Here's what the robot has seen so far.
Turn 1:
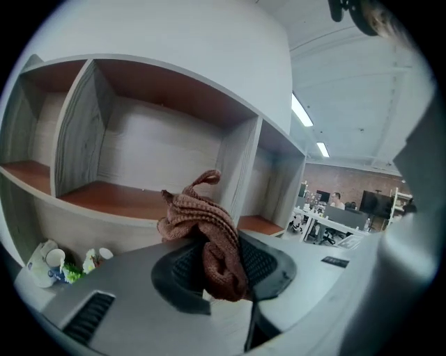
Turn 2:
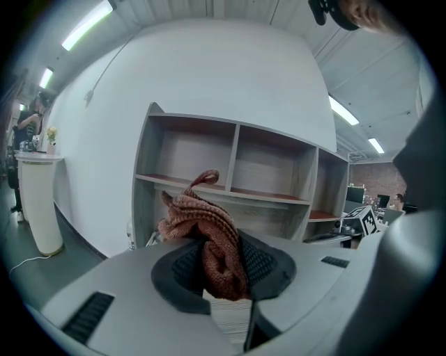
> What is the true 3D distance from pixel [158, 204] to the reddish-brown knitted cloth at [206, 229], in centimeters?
They're about 42.0 cm apart.
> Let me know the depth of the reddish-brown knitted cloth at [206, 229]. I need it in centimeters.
I'd estimate 9.5 cm.
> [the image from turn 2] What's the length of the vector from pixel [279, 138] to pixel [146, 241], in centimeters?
My estimate is 67.2 cm.
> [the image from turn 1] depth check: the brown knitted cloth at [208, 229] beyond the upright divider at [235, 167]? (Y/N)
N.
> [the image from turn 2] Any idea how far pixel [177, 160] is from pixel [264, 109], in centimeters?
~46.8 cm
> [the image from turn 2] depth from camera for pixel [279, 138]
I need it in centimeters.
33.3 cm or so.
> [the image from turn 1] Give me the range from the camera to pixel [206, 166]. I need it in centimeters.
Roughly 28.3 cm.
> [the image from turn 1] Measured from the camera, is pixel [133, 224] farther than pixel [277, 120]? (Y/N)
N.
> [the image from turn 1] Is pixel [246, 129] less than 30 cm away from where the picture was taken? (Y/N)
Y.
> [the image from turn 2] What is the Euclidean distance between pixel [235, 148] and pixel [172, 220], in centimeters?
25.3 cm or so.
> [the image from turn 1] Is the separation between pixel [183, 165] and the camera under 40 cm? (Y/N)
Y.
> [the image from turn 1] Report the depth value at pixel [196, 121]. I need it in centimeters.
25.1 cm, roughly.
